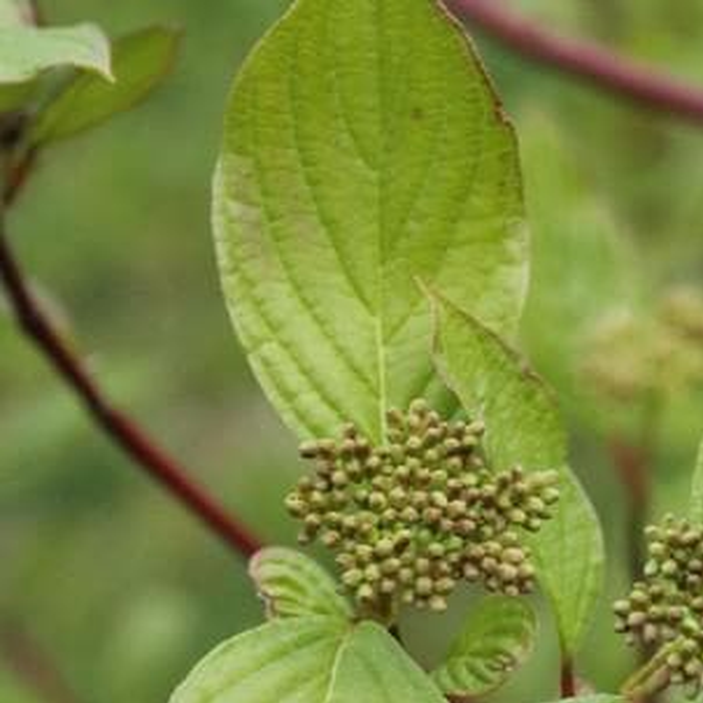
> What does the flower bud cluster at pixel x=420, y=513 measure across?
Approx. 39 millimetres
